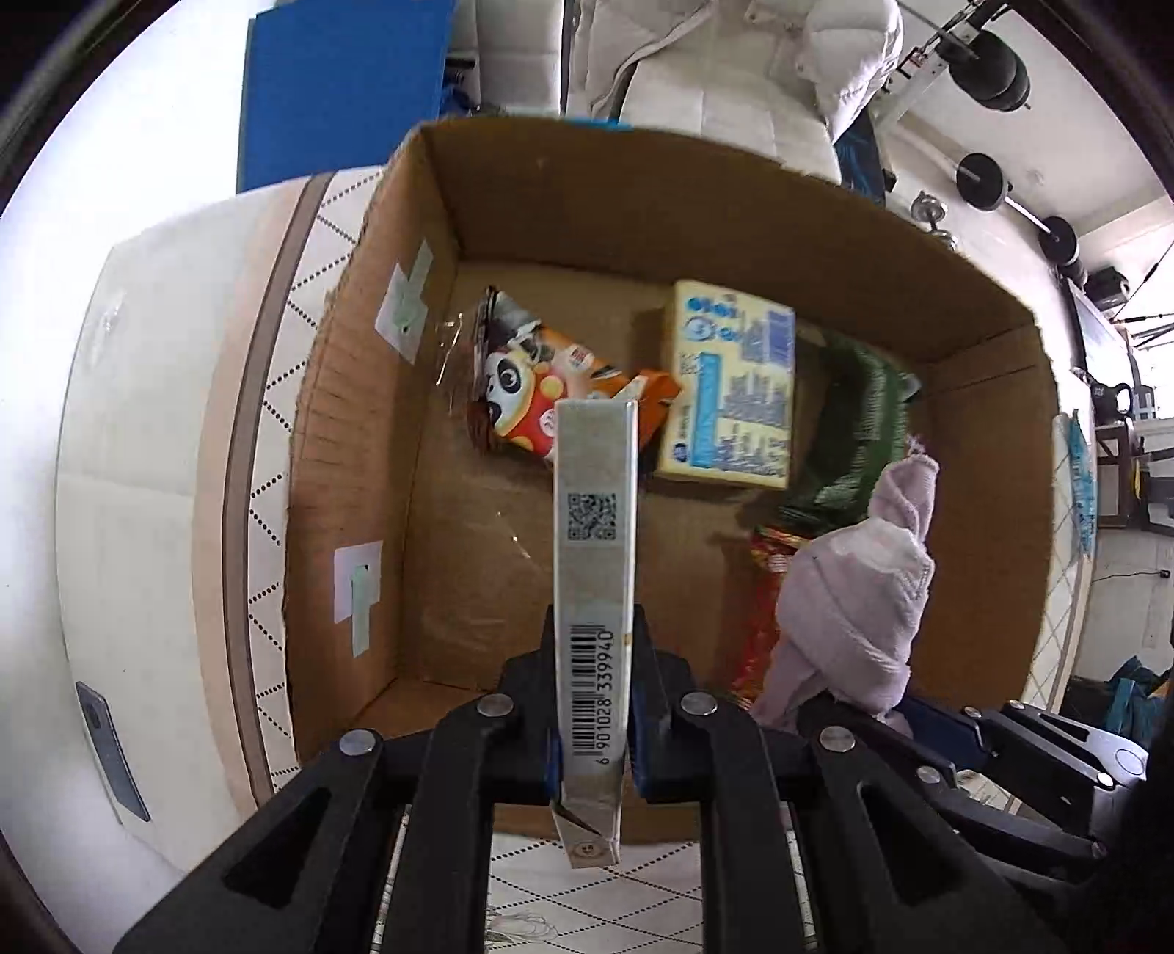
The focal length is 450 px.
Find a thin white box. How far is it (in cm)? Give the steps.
Pixel: (595, 558)
Edges: (554, 626), (632, 627)
Apparent size = √((632 - 554)² + (627 - 626)²) = 78 px
Real size ≈ 1.3 cm
Distance from the camera = focal length · real size / apparent size = 450 · 1.3 / 78 = 7.5 cm
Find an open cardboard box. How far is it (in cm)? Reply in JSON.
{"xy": [734, 191], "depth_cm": 14.6}
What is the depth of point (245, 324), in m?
0.216
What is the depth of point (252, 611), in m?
0.216
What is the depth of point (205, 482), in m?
0.214
